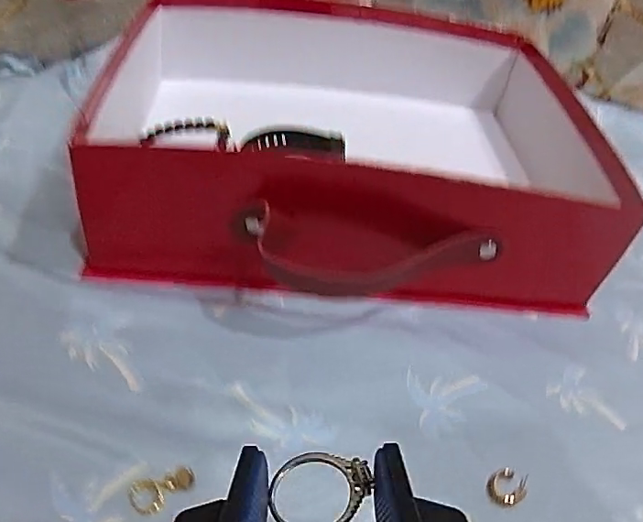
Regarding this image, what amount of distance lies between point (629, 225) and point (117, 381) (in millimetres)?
295

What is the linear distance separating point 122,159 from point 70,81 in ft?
0.81

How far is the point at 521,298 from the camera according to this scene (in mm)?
345

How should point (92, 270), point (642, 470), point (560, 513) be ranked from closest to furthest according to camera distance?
point (560, 513), point (642, 470), point (92, 270)

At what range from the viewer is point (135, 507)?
206 millimetres

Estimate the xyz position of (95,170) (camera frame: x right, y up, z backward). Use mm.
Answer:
(-111, 46, -262)

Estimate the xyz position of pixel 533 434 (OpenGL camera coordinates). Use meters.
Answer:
(0.111, -0.089, -0.270)

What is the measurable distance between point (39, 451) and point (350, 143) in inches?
12.64

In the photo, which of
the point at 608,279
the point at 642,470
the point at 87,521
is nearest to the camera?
the point at 87,521

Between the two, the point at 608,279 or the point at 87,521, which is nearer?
the point at 87,521

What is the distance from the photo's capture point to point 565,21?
0.53 meters

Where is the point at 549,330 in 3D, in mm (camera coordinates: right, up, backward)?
(145, -42, -336)

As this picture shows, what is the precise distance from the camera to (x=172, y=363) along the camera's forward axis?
27.0 centimetres

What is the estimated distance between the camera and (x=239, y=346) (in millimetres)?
286

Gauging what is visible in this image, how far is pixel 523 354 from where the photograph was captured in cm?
31.6

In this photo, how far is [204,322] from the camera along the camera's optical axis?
0.29 metres

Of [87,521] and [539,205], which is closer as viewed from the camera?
[87,521]

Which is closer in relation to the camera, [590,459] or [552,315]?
[590,459]

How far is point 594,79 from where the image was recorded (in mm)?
585

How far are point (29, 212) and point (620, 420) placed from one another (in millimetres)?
394

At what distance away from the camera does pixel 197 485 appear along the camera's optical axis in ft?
0.72

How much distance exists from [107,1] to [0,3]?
0.11 meters
